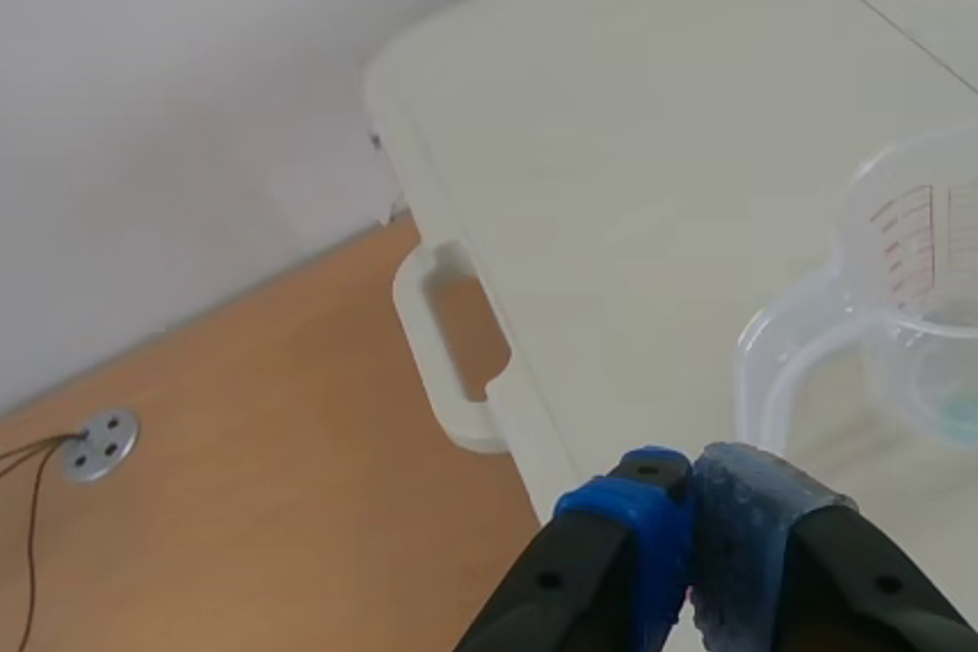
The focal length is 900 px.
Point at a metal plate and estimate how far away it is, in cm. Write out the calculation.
Pixel: (108, 442)
Edge pixels: (67, 477), (132, 412)
Apparent span = √((132 − 67)² + (477 − 412)²) = 92 px
Real span ≈ 7.5 cm
Depth = focal length × real span ÷ apparent span = 900 × 7.5 ÷ 92 = 73.4 cm
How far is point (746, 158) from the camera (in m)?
0.445
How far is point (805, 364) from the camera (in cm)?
29.8
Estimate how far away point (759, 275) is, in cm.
40.3
